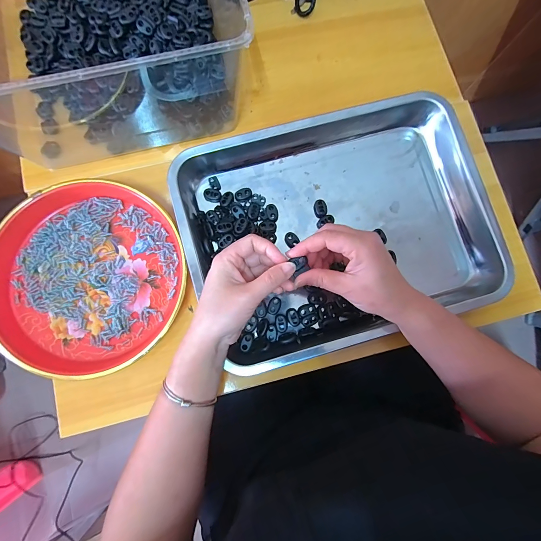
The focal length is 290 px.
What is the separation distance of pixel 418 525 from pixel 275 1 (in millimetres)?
693

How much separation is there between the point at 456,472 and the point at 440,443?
0.024 m

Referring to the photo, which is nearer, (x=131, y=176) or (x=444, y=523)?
(x=444, y=523)

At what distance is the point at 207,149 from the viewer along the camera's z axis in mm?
355

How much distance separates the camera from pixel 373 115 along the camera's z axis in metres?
0.367

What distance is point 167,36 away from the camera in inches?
14.99

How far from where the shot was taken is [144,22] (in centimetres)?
38.3

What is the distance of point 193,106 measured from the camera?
1.239 ft

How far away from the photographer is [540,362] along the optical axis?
0.948 m

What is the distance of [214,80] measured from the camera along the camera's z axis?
0.381m

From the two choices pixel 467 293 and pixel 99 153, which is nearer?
pixel 467 293

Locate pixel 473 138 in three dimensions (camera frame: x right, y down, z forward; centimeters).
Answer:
(29.0, -18.9, 41.9)

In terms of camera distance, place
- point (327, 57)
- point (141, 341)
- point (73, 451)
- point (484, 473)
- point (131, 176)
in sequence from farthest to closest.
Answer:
1. point (73, 451)
2. point (327, 57)
3. point (131, 176)
4. point (141, 341)
5. point (484, 473)

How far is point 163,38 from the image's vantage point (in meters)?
0.381

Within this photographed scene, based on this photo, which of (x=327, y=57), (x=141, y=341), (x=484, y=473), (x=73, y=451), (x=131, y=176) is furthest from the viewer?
(x=73, y=451)

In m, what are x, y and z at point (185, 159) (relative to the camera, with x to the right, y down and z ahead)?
(-0.102, -0.132, 0.351)

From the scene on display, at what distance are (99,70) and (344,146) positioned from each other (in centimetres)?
32.6

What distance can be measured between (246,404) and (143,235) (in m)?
0.246

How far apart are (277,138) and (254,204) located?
0.085 metres

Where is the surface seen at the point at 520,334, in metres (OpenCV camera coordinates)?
(0.825, 0.210, 0.966)

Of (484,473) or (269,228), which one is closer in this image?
(484,473)

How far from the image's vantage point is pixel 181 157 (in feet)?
1.147
